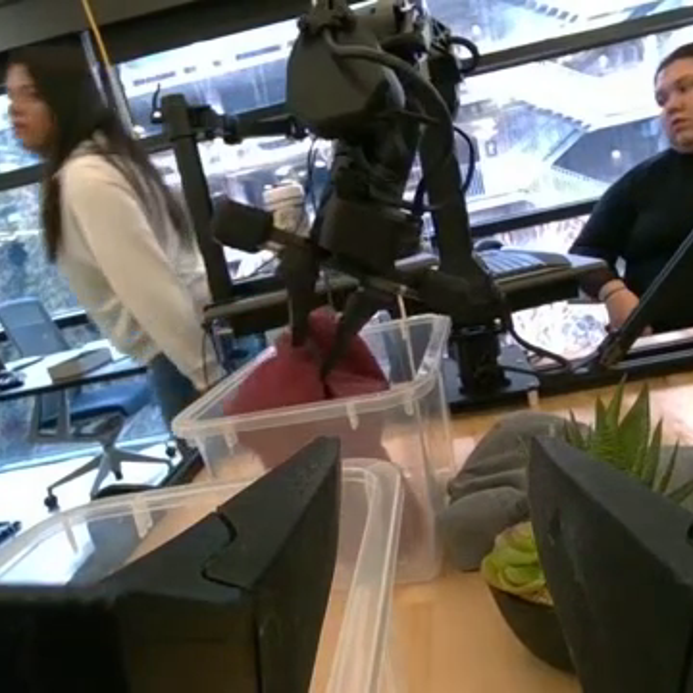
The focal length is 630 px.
Identify whether the crown at (310, 378) is left or right of the gripper in the image.
=> Left
What forward distance along the approach axis separates the fingertips from the crown at (310, 378)? A rough figure will do.
=> 34 cm
